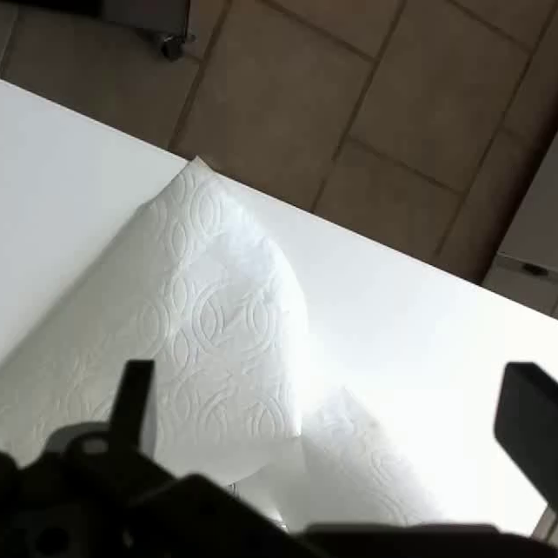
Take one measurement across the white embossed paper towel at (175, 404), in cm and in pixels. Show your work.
Physical size ~ 17.4 cm
Edge pixels: (60, 301), (251, 472)
Size in pixels = sqrt((251 - 60)**2 + (472 - 301)**2) = 256 px
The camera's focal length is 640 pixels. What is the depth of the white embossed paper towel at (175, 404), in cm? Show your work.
Depth = focal length * physical size / size in pixels = 640 * 17.4 / 256 = 43.5 cm
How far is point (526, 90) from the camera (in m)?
1.248
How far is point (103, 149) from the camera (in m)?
0.415
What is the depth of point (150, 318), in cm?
42.6
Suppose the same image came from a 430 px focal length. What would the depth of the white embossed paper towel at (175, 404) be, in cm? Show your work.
Depth = focal length * physical size / size in pixels = 430 * 17.4 / 256 = 29.2 cm
